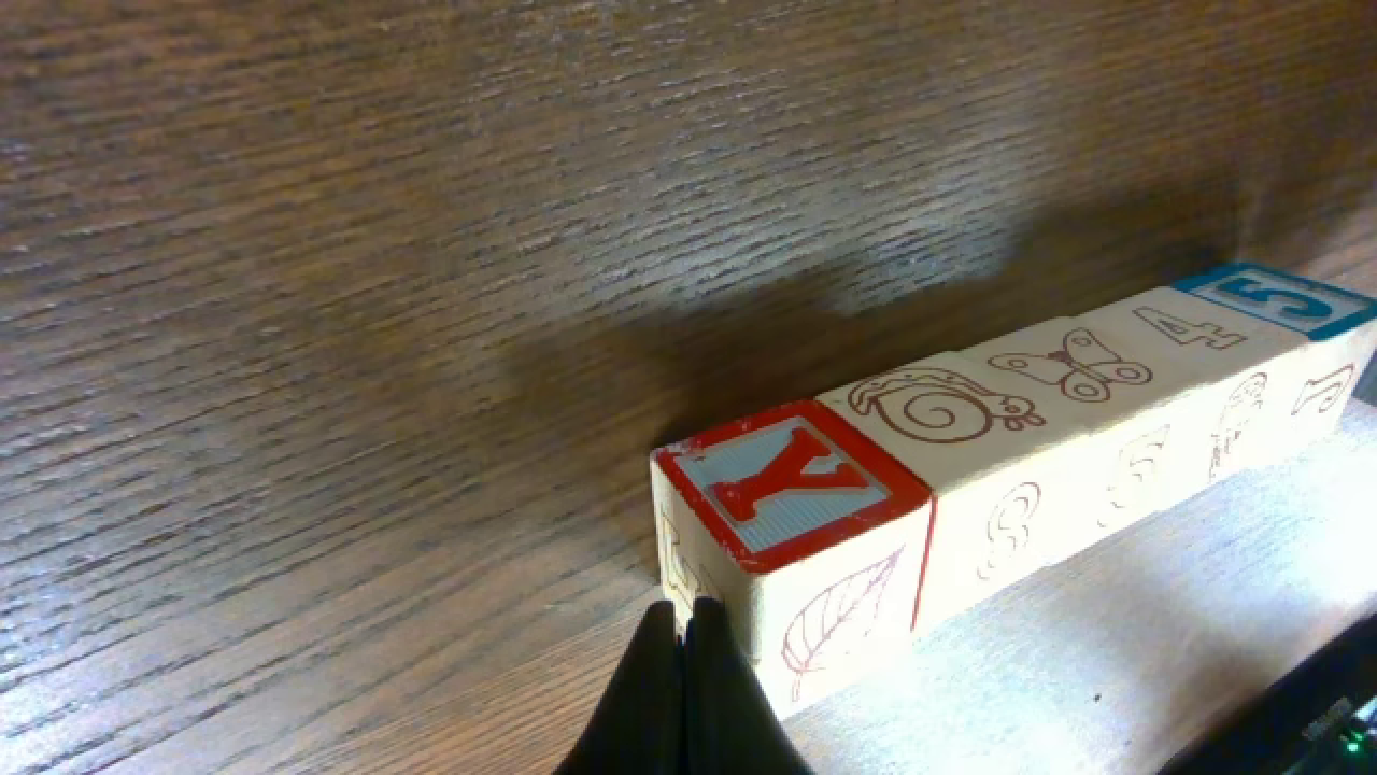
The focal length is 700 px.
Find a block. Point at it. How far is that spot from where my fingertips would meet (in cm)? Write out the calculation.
Where the fingertips would meet: at (683, 636), depth ~ 9.5 cm
Block: at (790, 509), depth ~ 9.5 cm
Ahead = object depth - fingertip depth = 9.5 - 9.5 = 0.0 cm
Right of the fingertips ~ 1.5 cm
Down from the fingertips ~ -1.7 cm
Total distance = sqrt(ahead**2 + right**2 + down**2) = sqrt(0.0**2 + 1.5**2 + (-1.7)**2) = 2.3 cm
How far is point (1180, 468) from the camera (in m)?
0.124
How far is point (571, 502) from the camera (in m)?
0.105
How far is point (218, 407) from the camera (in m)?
0.076
